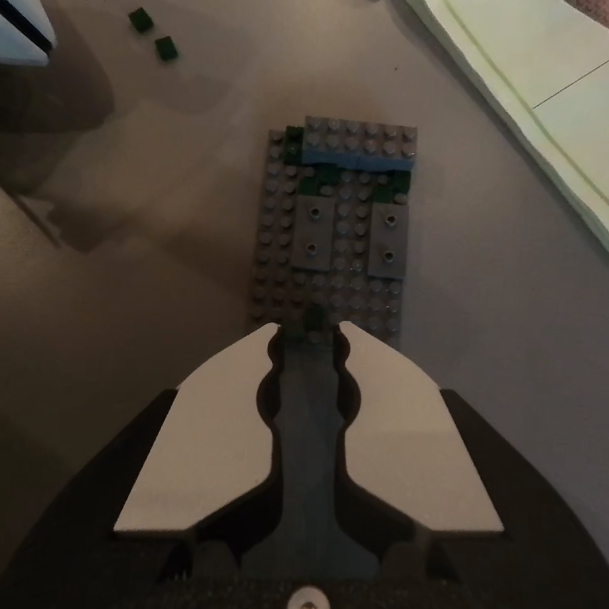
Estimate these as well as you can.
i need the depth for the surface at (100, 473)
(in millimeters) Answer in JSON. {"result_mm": 69}
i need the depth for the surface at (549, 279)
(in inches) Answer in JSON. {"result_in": 6.5}
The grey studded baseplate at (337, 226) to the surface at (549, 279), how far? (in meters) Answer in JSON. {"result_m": 0.096}
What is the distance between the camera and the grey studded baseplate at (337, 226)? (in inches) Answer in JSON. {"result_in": 6.5}
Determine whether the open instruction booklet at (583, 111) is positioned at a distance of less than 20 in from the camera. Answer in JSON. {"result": true}
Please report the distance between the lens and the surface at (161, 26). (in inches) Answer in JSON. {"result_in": 7.8}
